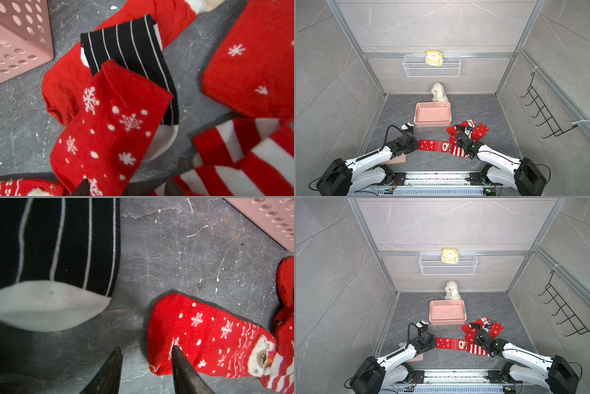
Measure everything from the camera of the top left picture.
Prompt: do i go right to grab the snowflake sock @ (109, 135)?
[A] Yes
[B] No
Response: B

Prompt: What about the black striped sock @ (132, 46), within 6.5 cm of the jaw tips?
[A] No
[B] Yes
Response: A

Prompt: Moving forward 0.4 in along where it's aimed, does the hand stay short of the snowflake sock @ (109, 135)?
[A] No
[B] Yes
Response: B

